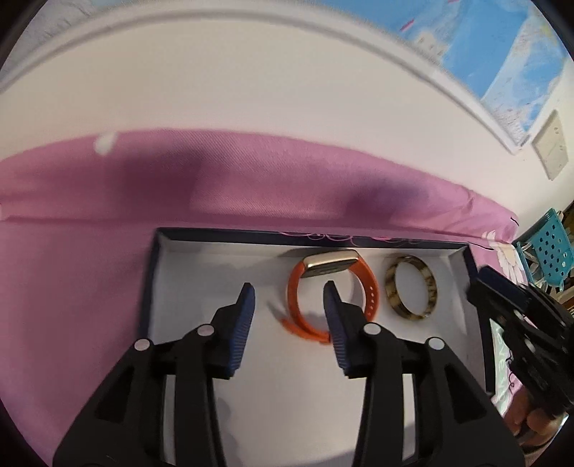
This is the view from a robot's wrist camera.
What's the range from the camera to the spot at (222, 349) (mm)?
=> 72mm
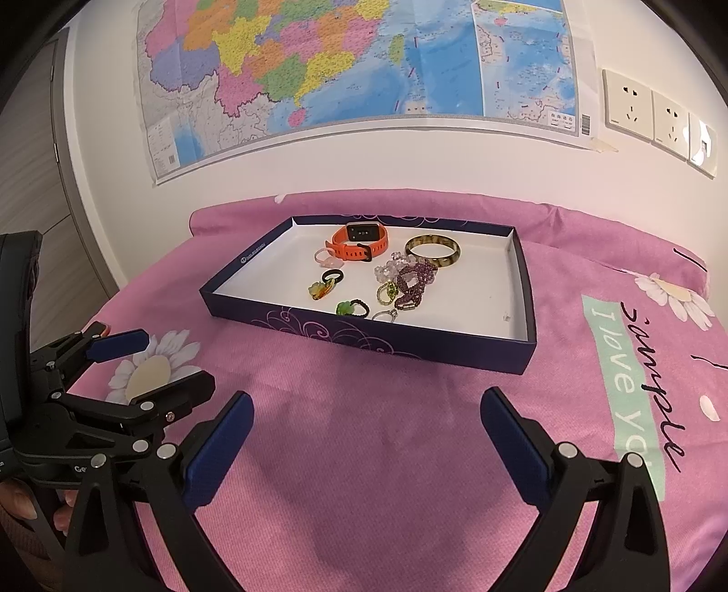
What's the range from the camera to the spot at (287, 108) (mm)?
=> 344mm
